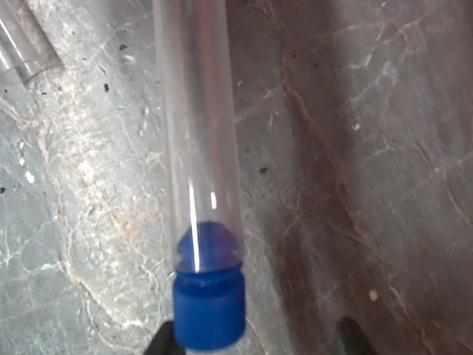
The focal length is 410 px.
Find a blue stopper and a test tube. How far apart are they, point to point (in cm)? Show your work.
Blue stopper: pixel (208, 294), depth ≈ 8.1 cm
Test tube: pixel (204, 231), depth ≈ 8.4 cm
Difference in the image plane ≈ 1.1 cm
Depth difference = 8.4 − 8.1 = 0.3 cm
Straight-line distance = √(difference in the image plane² + depth difference²) = √(1.1² + 0.3²) = 1.1 cm
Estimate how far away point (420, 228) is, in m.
0.140
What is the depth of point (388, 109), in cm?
14.1
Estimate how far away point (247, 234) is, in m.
0.143
